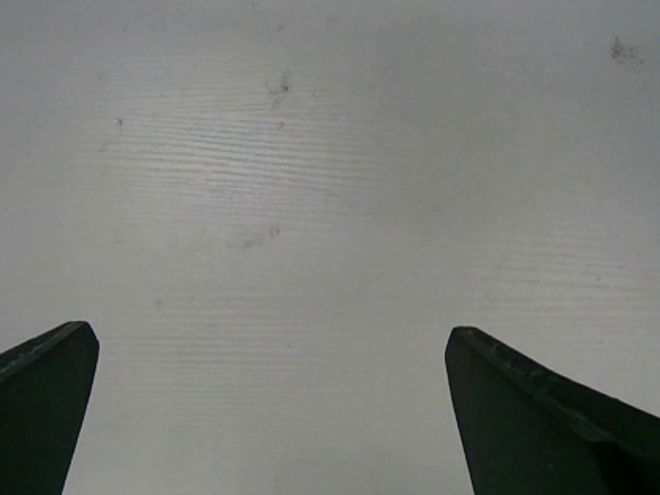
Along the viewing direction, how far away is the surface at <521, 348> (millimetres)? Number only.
344
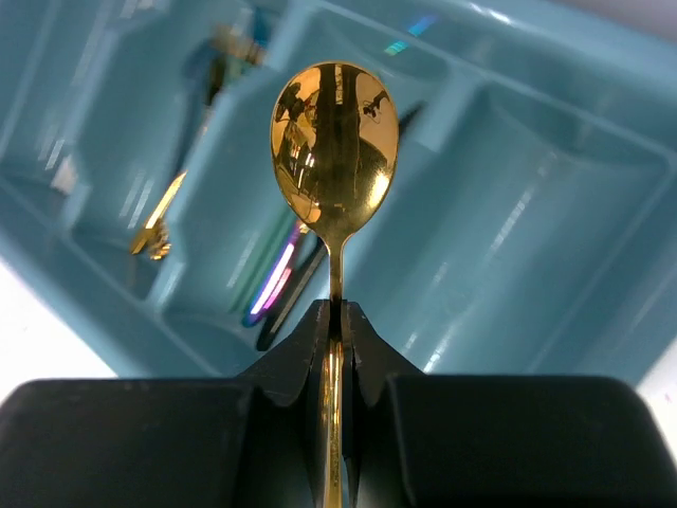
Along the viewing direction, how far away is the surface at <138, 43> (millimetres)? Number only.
310
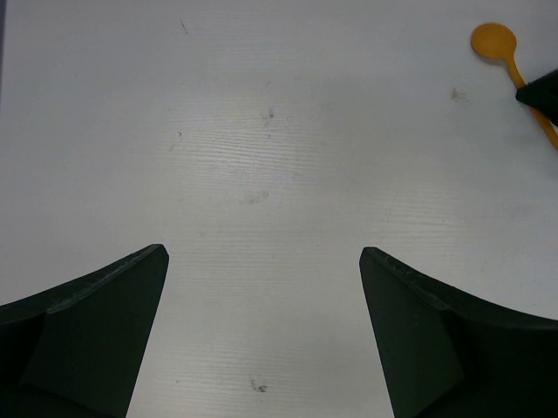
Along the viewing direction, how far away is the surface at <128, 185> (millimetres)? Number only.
349
